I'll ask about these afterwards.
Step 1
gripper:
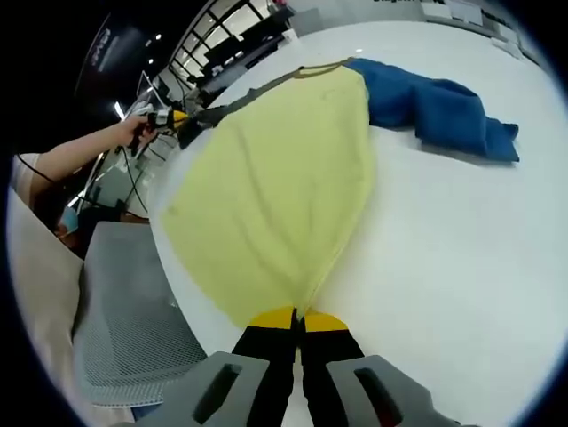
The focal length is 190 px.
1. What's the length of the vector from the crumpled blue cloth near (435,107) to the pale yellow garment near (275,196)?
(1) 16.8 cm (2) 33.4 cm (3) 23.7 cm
(1) 16.8 cm
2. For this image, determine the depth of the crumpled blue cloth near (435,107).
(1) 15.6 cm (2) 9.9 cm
(2) 9.9 cm
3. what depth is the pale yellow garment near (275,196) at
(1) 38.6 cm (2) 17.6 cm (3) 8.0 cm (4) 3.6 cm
(2) 17.6 cm
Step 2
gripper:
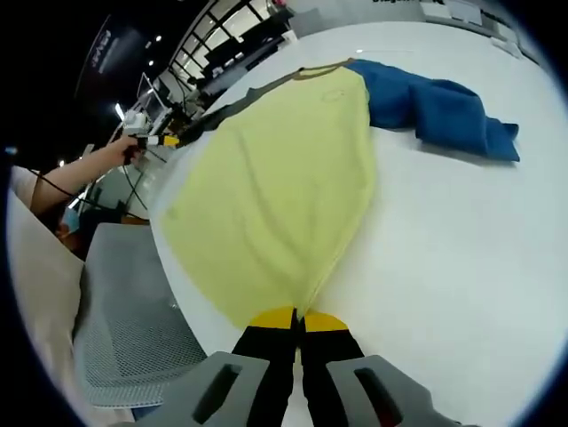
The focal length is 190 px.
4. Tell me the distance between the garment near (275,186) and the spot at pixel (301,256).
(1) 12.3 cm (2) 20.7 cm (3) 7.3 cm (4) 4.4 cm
(3) 7.3 cm
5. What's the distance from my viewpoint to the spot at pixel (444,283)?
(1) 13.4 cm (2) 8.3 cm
(2) 8.3 cm
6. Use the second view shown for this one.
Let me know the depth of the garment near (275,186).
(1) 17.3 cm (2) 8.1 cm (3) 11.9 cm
(1) 17.3 cm
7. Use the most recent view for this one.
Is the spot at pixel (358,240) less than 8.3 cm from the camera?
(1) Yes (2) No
(2) No
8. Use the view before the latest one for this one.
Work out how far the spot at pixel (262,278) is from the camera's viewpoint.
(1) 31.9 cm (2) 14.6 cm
(2) 14.6 cm
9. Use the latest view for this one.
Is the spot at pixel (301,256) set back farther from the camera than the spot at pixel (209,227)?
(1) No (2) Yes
(1) No
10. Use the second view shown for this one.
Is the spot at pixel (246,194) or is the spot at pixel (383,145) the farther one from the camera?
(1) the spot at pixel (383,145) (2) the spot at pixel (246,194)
(2) the spot at pixel (246,194)
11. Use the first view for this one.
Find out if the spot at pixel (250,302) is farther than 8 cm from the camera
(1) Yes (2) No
(1) Yes
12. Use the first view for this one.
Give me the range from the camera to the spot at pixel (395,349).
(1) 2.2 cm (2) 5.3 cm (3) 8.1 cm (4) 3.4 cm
(3) 8.1 cm
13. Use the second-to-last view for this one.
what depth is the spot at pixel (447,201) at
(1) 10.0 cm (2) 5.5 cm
(1) 10.0 cm
